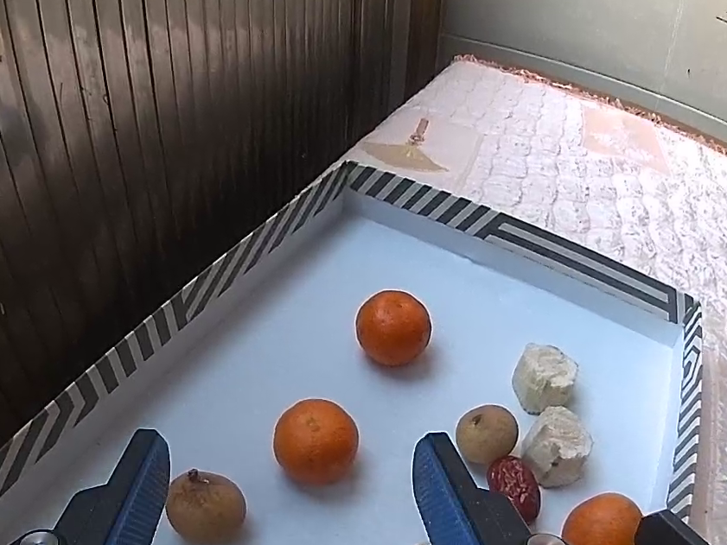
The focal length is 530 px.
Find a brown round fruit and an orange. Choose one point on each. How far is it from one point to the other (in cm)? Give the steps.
Brown round fruit: at (207, 507), depth ≈ 16.6 cm
Orange: at (317, 437), depth ≈ 18.4 cm
Gap in the image plane ≈ 4.2 cm
Depth gap = 18.4 − 16.6 = 1.8 cm
Total distance = √(gap in the image plane² + depth gap²) = √(4.2² + 1.8²) = 4.6 cm
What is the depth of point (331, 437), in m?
0.185
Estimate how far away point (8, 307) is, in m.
0.295
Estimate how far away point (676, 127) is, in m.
0.498
